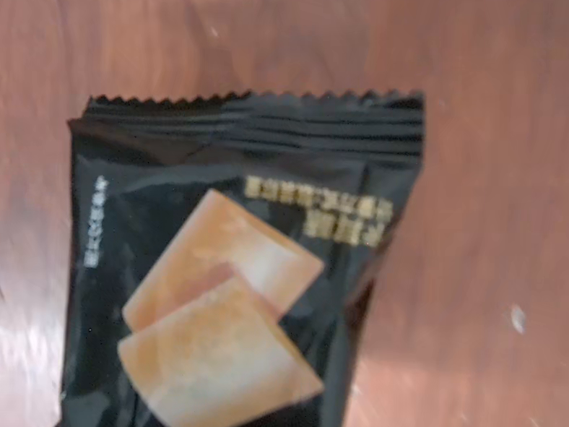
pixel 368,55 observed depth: 0.111 m
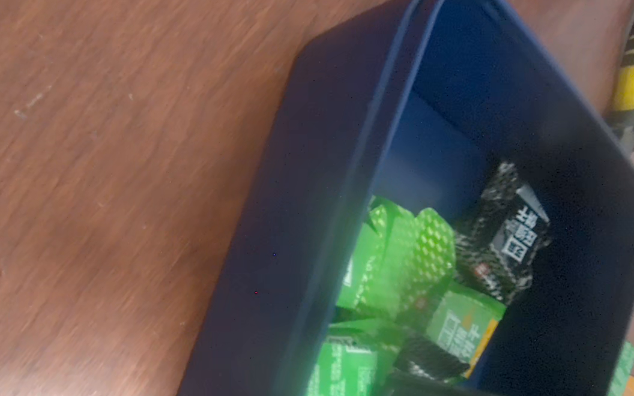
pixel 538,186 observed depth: 0.232 m
